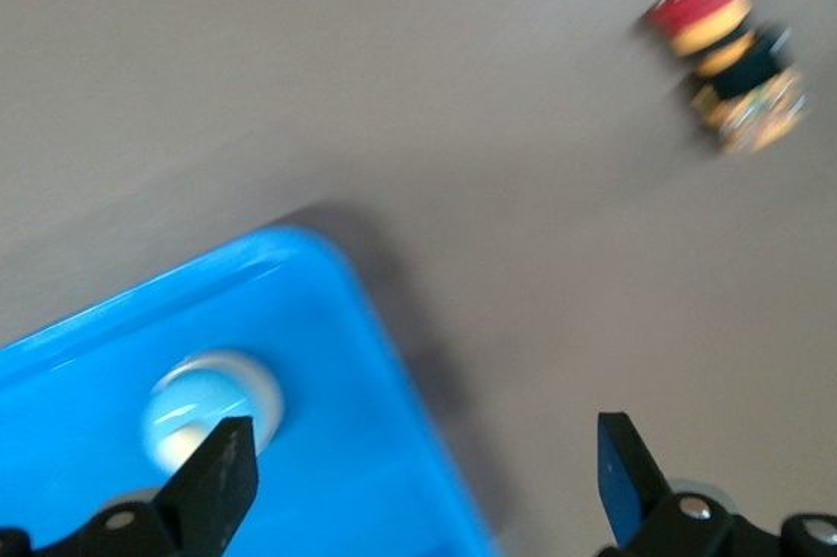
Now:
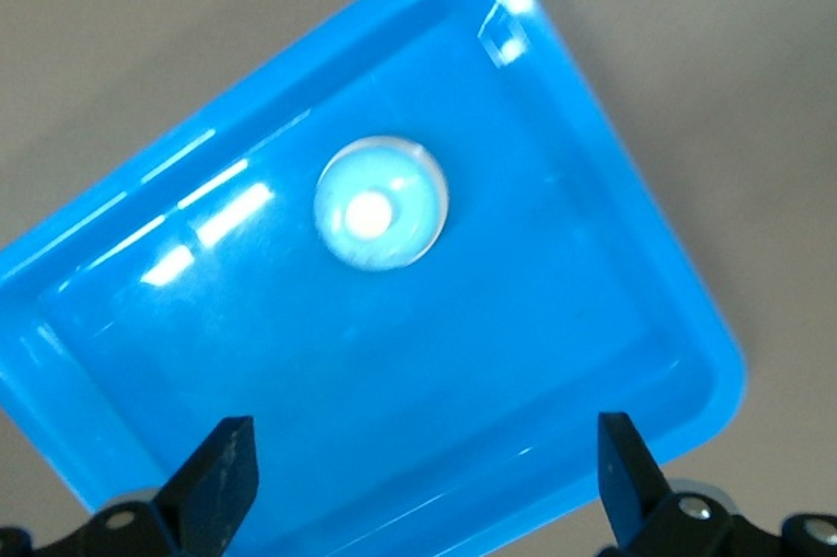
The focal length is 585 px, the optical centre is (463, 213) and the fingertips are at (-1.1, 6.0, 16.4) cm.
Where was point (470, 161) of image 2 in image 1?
[304, 376]
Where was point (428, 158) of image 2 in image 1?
[265, 370]
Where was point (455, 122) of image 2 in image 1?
[292, 343]
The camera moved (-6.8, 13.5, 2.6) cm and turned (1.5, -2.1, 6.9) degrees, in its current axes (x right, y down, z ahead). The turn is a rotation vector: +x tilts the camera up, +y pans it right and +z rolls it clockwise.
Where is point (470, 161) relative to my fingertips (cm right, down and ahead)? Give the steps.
Same point in image 1: (304, 376)
Lens distortion: small
Without the rotation = (304, 376) rotated by (-1.5, 2.1, -6.9) degrees = (347, 408)
Parallax in y = 408 - 161 = 247 px
Pixels from centre = 408 - 213 = 195 px
Depth = (focal length × move down - pixels from centre × move ahead) / parallax = (585 × 13.5 - 195 × 2.6) / 247 = (7897.5 - 507) / 247 = 7390.5 / 247 = 29.9 cm
Right of the camera = (x - centre x) × depth / focal length = (470 - 463) × 29.9 / 585 = 0.4 cm
Down from the camera = (y - centre y) × depth / focal length = (161 - 213) × 29.9 / 585 = -2.7 cm
Offset = (right, down, depth) - fingertips = (0.4, -2.7, 29.9) - (-1.1, 6.0, 16.4) = (1.5, -8.7, 13.5) cm
Between the fingers? no
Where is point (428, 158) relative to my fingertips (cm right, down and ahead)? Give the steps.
Same point in image 1: (265, 370)
Lens distortion: small
Without the rotation = (265, 370) rotated by (-1.5, 2.1, -6.9) degrees = (308, 406)
Parallax in y = 406 - 158 = 248 px
Pixels from centre = 406 - 213 = 193 px
Depth = (focal length × move down - pixels from centre × move ahead) / parallax = (585 × 13.5 - 193 × 2.6) / 248 = (7897.5 - 501.8) / 248 = 7395.7 / 248 = 29.8 cm
Right of the camera = (x - centre x) × depth / focal length = (428 - 463) × 29.8 / 585 = -1.8 cm
Down from the camera = (y - centre y) × depth / focal length = (158 - 213) × 29.8 / 585 = -2.8 cm
Offset = (right, down, depth) - fingertips = (-1.8, -2.8, 29.8) - (-1.1, 6.0, 16.4) = (-0.7, -8.8, 13.4) cm
Between the fingers? no
